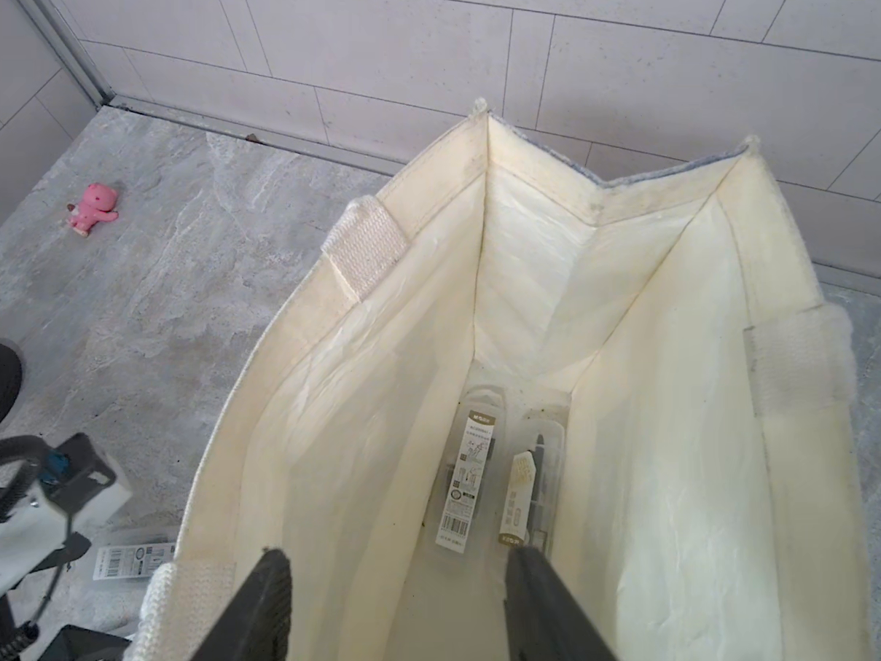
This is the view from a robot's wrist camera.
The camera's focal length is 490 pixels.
Q1. Relative to where the hand is now, is the canvas bag located at (637, 291) left or right?
1) left 2) right
A1. 2)

Q2. How far to go forward till I'm level with the canvas bag located at (637, 291)?
1) 0.962 m 2) 0.232 m 3) 0.373 m 4) 0.599 m
A2. 2)

